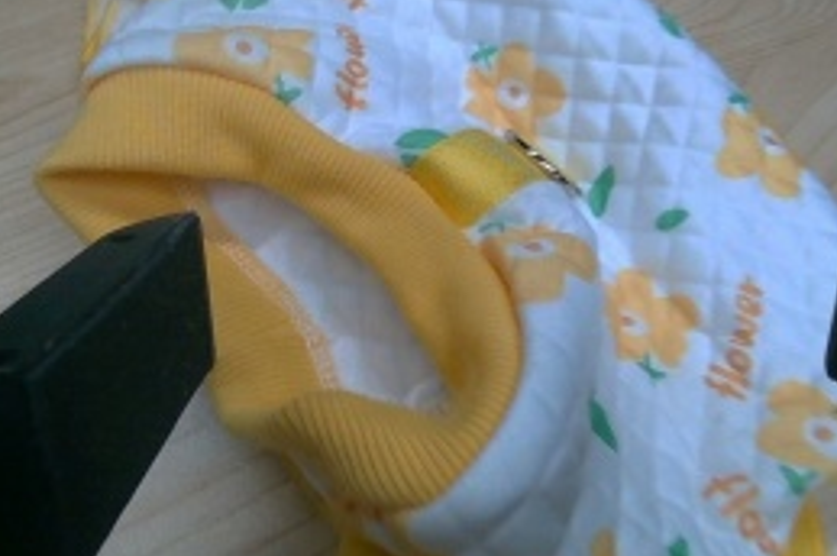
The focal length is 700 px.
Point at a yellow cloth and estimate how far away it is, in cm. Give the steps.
Location: (147, 147)
Opposite edges: (239, 426), (316, 129)
Apparent size = √((316 - 239)² + (426 - 129)²) = 307 px
True size ≈ 6.3 cm
Distance from the camera = focal length · true size / apparent size = 700 · 6.3 / 307 = 14.4 cm
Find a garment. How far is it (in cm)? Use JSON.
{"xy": [521, 344], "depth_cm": 12.2}
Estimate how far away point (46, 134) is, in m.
0.184
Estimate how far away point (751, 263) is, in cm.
16.5
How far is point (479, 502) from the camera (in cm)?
10.5
